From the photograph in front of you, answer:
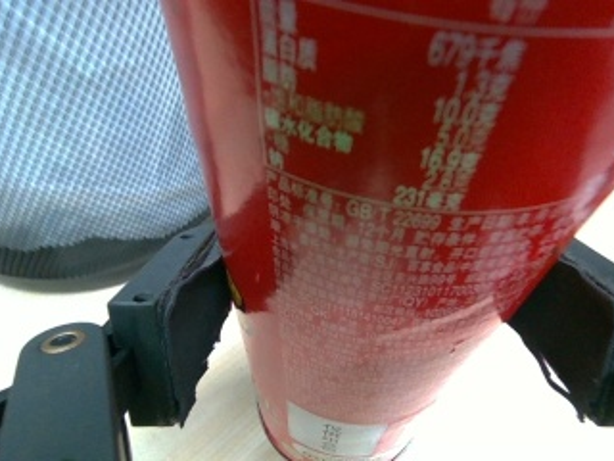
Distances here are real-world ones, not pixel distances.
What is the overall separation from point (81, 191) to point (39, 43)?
7.2cm

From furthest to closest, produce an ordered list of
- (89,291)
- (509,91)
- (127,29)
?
(89,291) → (127,29) → (509,91)

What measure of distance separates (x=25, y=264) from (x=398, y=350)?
0.231 m

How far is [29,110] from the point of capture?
0.172m

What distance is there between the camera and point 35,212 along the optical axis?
209 millimetres

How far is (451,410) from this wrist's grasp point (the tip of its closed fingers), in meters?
0.137

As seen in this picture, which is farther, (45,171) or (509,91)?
(45,171)

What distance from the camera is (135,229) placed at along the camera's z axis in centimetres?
23.8

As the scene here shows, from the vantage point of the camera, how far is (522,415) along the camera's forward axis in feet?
0.666

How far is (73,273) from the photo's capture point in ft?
0.765

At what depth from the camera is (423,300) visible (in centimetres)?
5.9

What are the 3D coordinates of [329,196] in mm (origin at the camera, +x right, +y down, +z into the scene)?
(3, -4, 49)

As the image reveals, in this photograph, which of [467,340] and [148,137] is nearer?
[467,340]

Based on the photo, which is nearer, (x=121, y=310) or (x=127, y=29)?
(x=121, y=310)

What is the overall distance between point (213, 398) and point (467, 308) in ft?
0.583

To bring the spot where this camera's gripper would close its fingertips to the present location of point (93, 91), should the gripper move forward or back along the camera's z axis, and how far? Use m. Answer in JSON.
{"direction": "forward", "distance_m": 0.061}

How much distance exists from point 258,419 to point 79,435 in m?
0.167

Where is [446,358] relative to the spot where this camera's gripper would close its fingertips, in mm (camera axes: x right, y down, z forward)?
(8, 16, -38)

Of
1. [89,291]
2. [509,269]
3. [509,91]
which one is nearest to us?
[509,91]

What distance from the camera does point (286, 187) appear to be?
0.051 metres

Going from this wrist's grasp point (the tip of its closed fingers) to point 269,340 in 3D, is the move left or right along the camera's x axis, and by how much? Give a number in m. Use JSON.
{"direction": "left", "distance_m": 0.024}

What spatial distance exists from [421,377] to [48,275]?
0.731 ft

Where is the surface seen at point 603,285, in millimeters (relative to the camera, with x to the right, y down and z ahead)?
(52, 10, 70)

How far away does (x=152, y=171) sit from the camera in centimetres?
22.0

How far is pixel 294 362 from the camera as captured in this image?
8.1cm

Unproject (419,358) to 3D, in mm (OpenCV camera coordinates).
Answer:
(20, 23, 72)

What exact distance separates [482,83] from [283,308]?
4.7 centimetres
